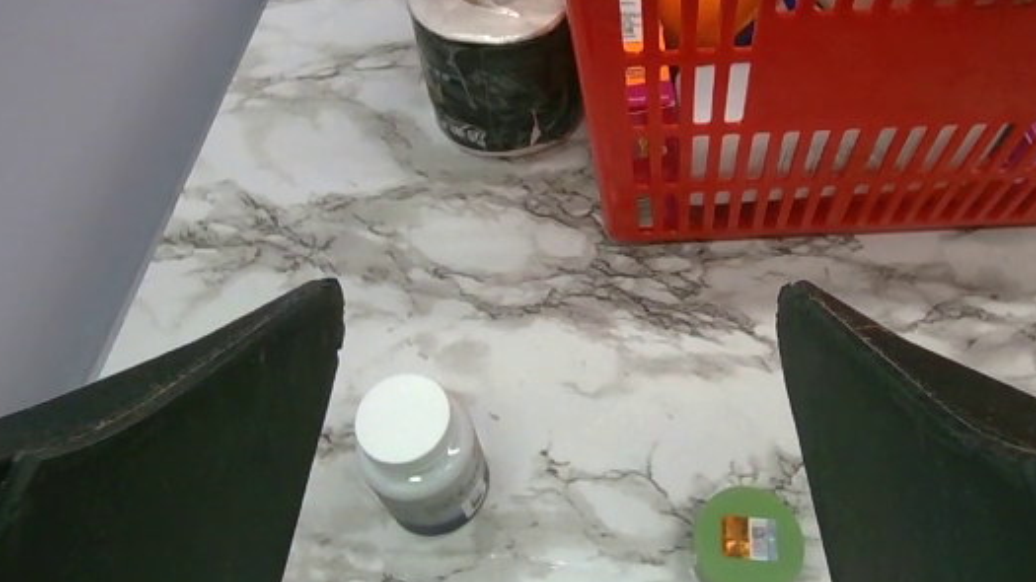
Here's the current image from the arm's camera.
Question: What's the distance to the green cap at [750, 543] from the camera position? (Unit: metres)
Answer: 0.344 m

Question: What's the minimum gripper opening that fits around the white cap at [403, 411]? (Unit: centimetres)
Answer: 3.8 cm

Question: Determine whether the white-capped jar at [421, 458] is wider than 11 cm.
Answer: no

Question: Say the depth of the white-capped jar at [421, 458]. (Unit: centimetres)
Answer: 30.2 cm

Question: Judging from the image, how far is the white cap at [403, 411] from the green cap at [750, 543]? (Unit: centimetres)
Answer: 16.5 cm

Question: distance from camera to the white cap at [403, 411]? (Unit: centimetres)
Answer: 31.2 cm

